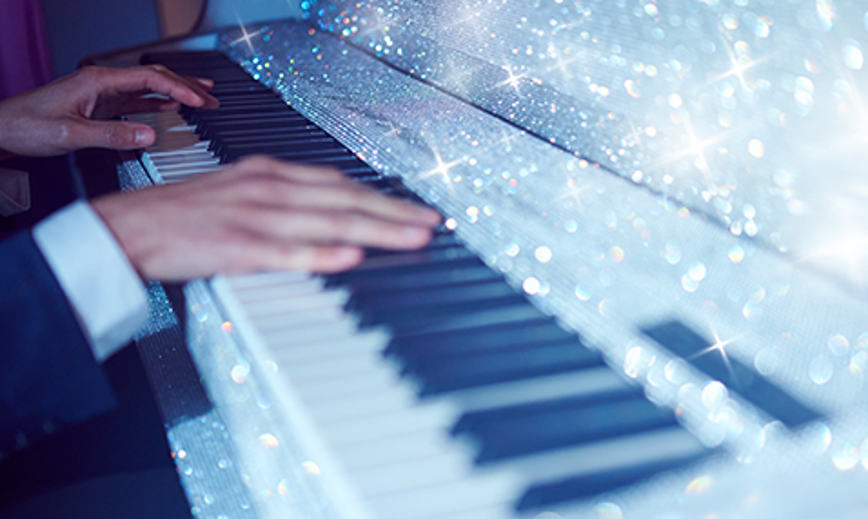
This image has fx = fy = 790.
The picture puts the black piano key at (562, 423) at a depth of 0.34 meters.
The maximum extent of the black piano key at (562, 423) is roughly 0.09 meters.
